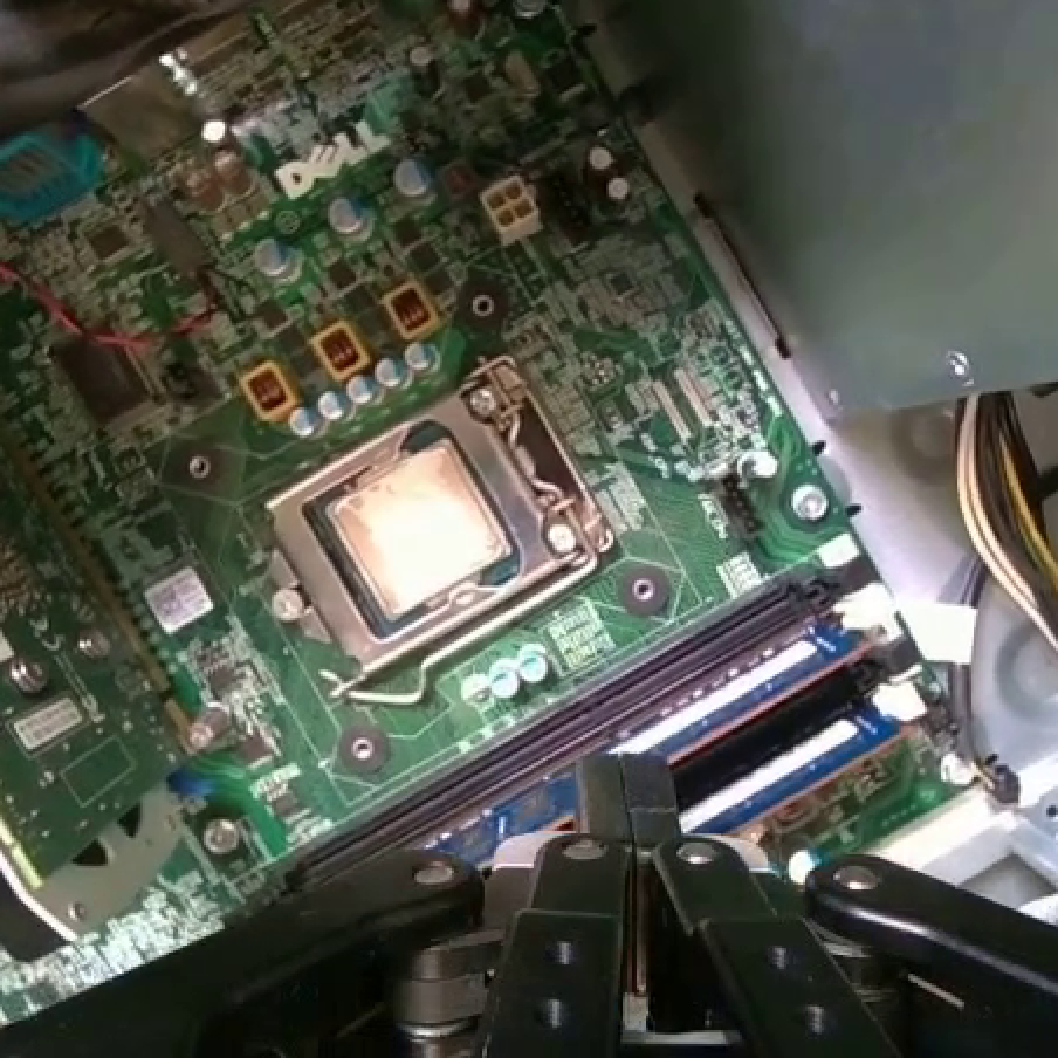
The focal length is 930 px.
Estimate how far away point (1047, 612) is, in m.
0.215
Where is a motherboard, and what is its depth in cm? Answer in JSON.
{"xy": [342, 438], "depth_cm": 21.0}
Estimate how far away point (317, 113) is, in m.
0.210
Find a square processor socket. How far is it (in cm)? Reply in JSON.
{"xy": [462, 518], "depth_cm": 20.8}
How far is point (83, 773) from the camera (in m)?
0.166
